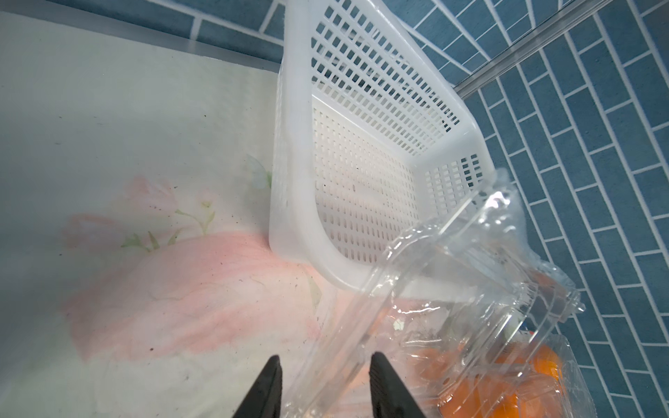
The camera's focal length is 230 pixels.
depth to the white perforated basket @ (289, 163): 12.5 cm
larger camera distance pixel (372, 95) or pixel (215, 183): Pixel (372, 95)
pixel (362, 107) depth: 31.5 cm
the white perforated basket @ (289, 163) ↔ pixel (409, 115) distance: 27.0 cm
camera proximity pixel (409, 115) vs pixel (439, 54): Pixel (409, 115)
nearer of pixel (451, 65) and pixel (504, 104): Pixel (451, 65)
